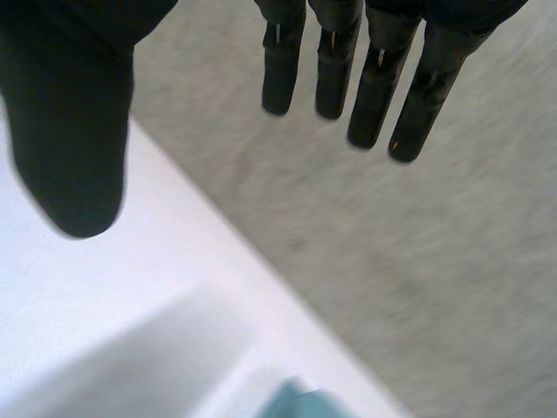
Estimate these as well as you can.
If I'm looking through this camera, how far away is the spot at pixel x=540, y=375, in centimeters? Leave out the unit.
52.3
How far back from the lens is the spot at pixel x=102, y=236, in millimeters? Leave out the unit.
405
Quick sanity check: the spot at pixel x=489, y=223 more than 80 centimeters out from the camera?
No
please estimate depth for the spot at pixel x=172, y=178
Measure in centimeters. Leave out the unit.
66.0
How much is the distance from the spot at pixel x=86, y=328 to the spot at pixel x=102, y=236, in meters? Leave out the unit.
0.130
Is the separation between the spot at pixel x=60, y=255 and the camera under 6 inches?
No
